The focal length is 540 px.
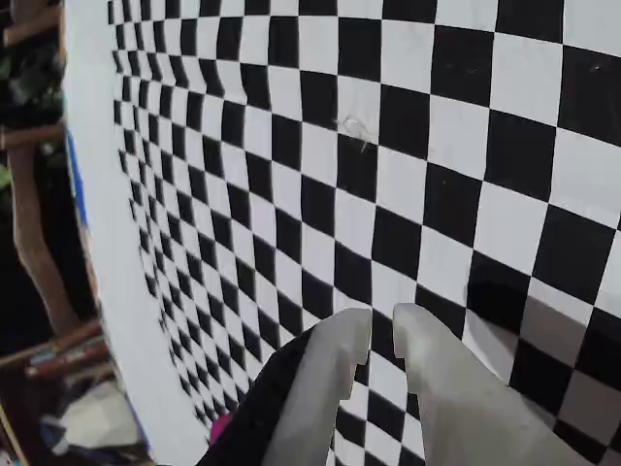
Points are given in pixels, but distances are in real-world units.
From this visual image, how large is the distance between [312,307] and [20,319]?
45.33 inches

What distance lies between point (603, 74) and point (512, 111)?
28mm

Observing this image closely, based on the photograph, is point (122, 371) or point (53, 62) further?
point (53, 62)

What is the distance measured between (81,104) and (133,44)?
188 mm

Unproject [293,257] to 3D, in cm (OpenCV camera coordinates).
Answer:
(-2.3, 1.2, 22.1)

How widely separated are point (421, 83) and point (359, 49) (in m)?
0.027

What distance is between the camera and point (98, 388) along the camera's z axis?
1.249 meters

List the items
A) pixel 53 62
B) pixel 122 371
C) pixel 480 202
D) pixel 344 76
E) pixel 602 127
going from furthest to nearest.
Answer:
pixel 53 62 > pixel 122 371 > pixel 344 76 > pixel 480 202 > pixel 602 127

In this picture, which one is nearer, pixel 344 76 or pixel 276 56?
pixel 344 76

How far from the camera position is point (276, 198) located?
0.219m

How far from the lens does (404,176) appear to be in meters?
0.161

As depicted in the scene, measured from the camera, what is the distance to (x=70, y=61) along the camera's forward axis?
45.8 centimetres

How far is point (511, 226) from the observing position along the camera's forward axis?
13.6cm

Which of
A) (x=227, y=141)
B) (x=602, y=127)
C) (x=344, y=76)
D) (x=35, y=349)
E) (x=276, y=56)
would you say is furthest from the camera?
(x=35, y=349)

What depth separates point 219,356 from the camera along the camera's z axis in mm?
327

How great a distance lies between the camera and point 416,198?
0.160 meters

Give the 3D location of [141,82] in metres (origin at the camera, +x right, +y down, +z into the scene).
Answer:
(-0.136, -0.096, 0.312)

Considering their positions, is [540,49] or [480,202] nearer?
[540,49]

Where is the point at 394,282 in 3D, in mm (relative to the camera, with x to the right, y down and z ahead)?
(15, 18, 178)

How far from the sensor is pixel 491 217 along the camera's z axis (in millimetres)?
141

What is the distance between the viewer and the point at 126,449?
1.220 meters

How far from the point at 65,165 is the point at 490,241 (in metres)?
0.997

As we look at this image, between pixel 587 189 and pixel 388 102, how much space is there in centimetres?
6.8
